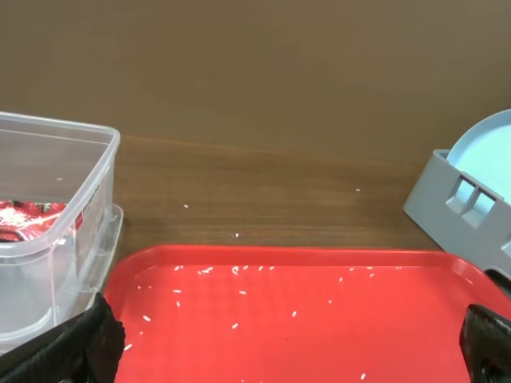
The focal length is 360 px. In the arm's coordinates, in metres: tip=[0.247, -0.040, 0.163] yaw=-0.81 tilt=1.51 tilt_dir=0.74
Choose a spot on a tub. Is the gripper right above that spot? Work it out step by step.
Tub: at (42, 218)
Where the gripper would land: below the picture
Error right in the picture ~ -0.216 m
Error up in the picture ~ 0.222 m
Picture right, in the arm's axes = (cos(yaw), sin(yaw)) = (cos(-0.81), sin(-0.81)) = (0.689, -0.724)
Picture up, in the arm's axes = (-sin(yaw), cos(yaw)) = (0.724, 0.689)
Move = error right * picture right + error up * picture up = -0.216 * (0.689, -0.724) + 0.222 * (0.724, 0.689) = (0.012, 0.309) m
Target = tip + move = (0.247, -0.040) + (0.012, 0.309) = (0.259, 0.269) m
Distance to move = sqrt(0.012**2 + 0.309**2) = 0.309 m
Lined up (within 0.02 m)? 0.309 >= 0.02, so no
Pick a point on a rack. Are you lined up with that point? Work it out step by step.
Rack: at (466, 207)
Where the gripper would land: below the picture
Error right in the picture ~ 0.250 m
Error up in the picture ~ 0.316 m
Picture right, in the arm's axes = (cos(yaw), sin(yaw)) = (cos(-0.81), sin(-0.81)) = (0.689, -0.724)
Picture up, in the arm's axes = (-sin(yaw), cos(yaw)) = (0.724, 0.689)
Move = error right * picture right + error up * picture up = 0.250 * (0.689, -0.724) + 0.316 * (0.724, 0.689) = (0.401, 0.037) m
Target = tip + move = (0.247, -0.040) + (0.401, 0.037) = (0.648, -0.003) m
Distance to move = sqrt(0.401**2 + 0.037**2) = 0.403 m
Lined up (within 0.02 m)? 0.403 >= 0.02, so no
